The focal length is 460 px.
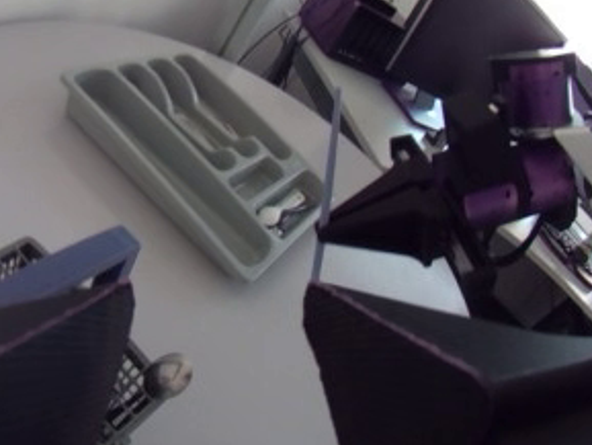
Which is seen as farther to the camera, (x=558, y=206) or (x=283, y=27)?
(x=283, y=27)

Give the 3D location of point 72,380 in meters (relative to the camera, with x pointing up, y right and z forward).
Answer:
(-0.028, -0.037, 0.070)

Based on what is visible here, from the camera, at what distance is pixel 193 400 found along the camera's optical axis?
0.41 metres

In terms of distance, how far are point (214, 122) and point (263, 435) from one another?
1.563ft

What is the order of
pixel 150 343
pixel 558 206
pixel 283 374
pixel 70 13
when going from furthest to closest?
pixel 70 13
pixel 283 374
pixel 150 343
pixel 558 206

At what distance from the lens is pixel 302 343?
1.778 ft

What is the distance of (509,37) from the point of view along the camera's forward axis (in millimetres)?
1284

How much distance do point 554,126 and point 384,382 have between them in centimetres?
29.2

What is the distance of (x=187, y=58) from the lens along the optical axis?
744 mm

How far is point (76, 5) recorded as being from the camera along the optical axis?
756 millimetres

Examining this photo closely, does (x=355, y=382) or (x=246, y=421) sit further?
(x=246, y=421)

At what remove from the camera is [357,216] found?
1.055 feet

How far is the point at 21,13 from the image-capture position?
2.115 feet

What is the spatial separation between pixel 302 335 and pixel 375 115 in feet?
2.75

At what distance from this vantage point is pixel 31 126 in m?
0.51

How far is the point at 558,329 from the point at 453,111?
208.9 cm

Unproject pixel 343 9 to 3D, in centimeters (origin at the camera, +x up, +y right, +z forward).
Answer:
(62.4, 15.7, 127.5)

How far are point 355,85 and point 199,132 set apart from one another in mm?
761

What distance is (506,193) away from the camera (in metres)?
0.31

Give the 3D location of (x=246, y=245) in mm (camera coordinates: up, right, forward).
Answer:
(-29, -62, 591)

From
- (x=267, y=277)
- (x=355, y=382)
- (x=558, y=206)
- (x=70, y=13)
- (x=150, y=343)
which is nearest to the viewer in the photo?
(x=355, y=382)

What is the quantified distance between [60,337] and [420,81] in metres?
1.35
